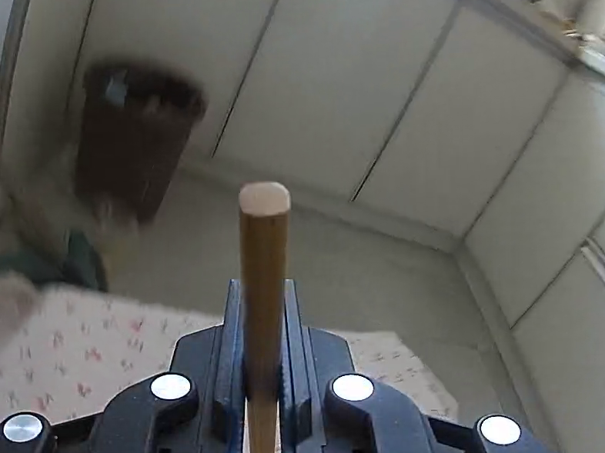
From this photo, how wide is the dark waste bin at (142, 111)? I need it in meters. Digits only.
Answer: 0.22
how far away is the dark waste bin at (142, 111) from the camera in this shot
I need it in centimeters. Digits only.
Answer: 86
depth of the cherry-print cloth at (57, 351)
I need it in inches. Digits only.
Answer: 17
